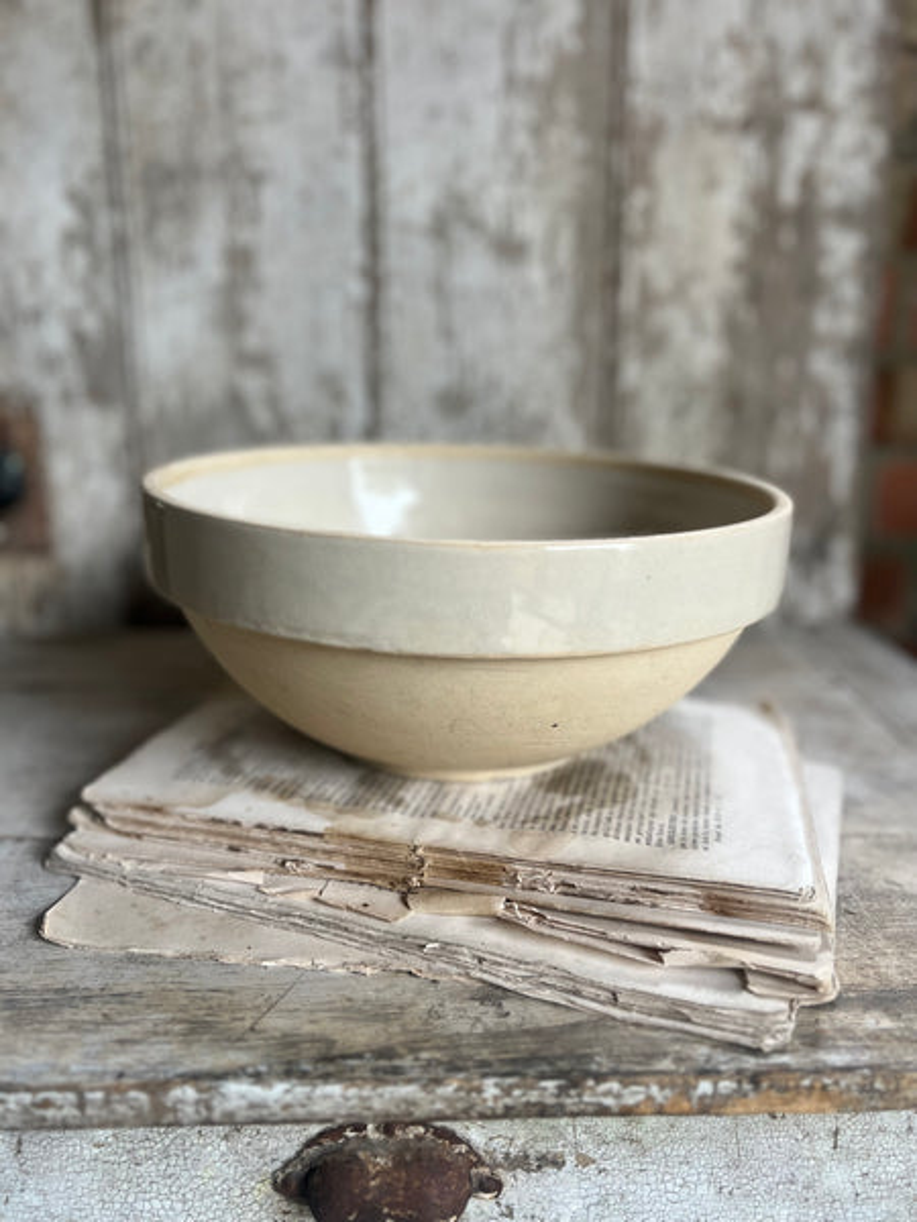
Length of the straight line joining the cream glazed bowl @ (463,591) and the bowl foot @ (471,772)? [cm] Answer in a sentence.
distance from the cream glazed bowl @ (463,591) to the bowl foot @ (471,772) is roughly 11.3 cm
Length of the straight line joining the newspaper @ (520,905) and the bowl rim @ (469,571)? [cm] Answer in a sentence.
distance from the newspaper @ (520,905) to the bowl rim @ (469,571) is roughly 13.0 cm
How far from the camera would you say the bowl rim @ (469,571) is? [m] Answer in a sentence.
The bowl rim @ (469,571) sits 0.637 m from the camera.
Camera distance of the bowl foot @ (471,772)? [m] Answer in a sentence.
The camera is separated from the bowl foot @ (471,772) by 0.722 m.
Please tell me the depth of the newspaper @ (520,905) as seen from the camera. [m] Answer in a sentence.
Along the camera's viewing axis, the newspaper @ (520,905) is 0.649 m out.
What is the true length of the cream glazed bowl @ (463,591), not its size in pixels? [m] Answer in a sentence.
The physical length of the cream glazed bowl @ (463,591) comes to roughly 0.248 m.
